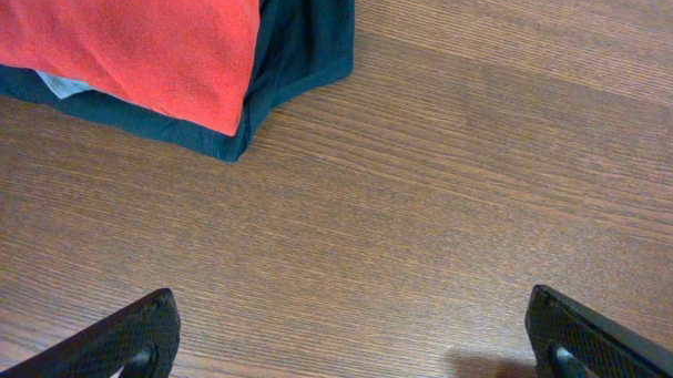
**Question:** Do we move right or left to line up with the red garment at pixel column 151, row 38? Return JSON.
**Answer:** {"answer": "left"}

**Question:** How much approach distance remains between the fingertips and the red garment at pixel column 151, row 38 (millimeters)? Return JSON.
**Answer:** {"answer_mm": 101}

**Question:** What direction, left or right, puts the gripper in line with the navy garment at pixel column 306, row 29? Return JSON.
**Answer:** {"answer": "left"}

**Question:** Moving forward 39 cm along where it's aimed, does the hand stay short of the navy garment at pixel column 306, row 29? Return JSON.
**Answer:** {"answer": false}

